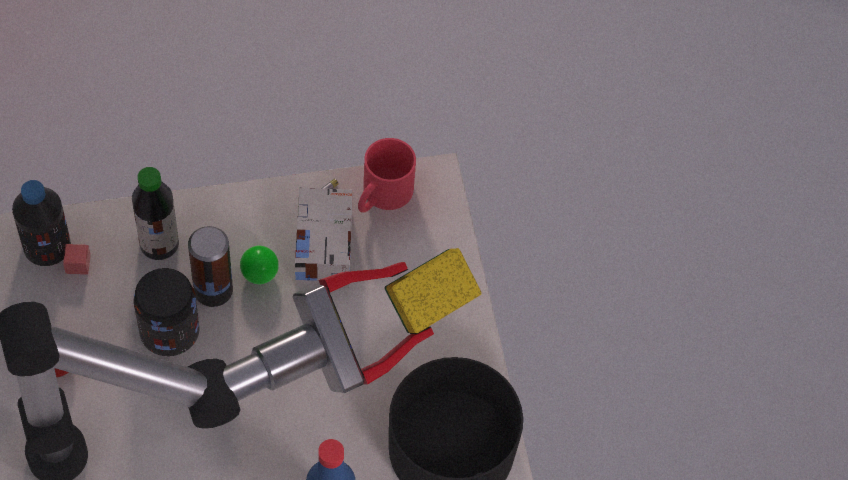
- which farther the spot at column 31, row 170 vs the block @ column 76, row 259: the spot at column 31, row 170
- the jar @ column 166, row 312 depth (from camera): 7.7 ft
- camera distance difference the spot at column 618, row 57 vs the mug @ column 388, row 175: 3.9 ft
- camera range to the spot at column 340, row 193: 8.2 ft
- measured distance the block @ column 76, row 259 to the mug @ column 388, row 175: 1.5 ft
